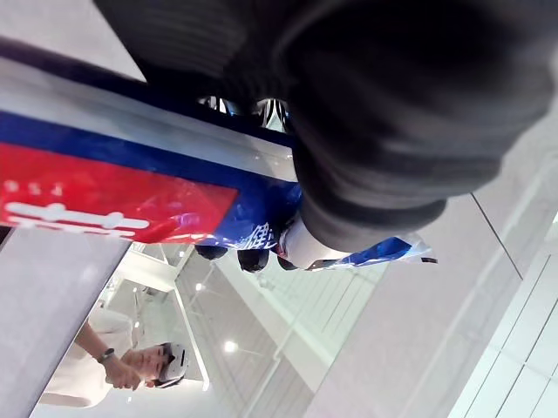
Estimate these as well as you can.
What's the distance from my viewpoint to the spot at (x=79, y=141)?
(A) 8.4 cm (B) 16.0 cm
A
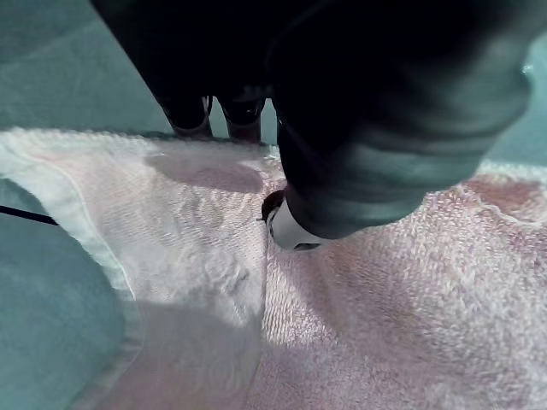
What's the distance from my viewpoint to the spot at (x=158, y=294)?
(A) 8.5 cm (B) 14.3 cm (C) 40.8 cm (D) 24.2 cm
B
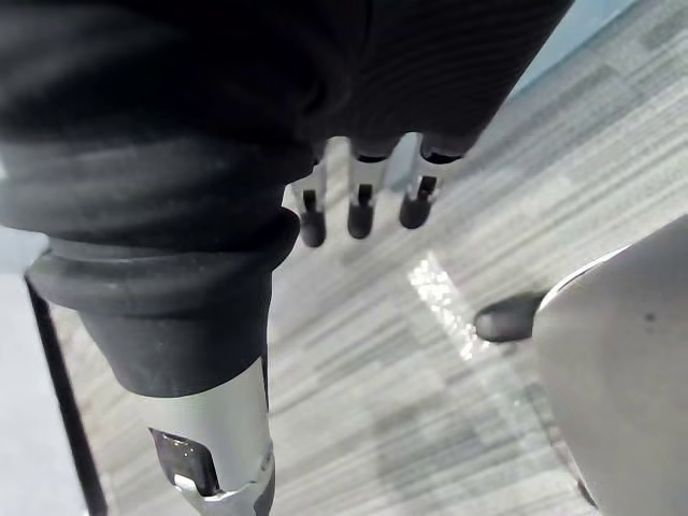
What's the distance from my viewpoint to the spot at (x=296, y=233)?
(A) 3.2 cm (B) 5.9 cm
B
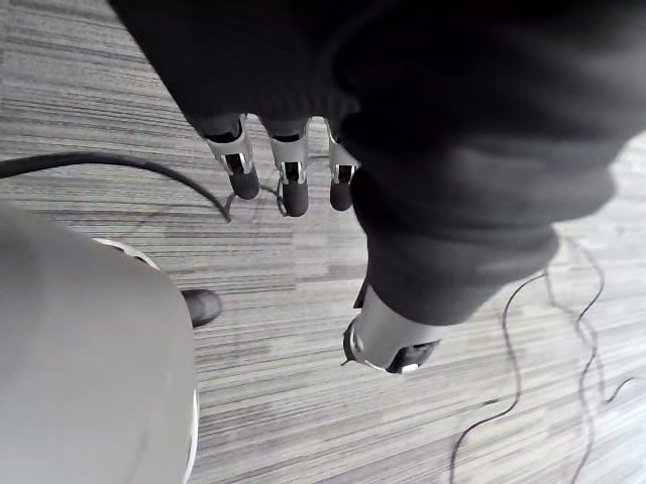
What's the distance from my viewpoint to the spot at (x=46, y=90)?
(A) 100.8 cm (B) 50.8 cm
B
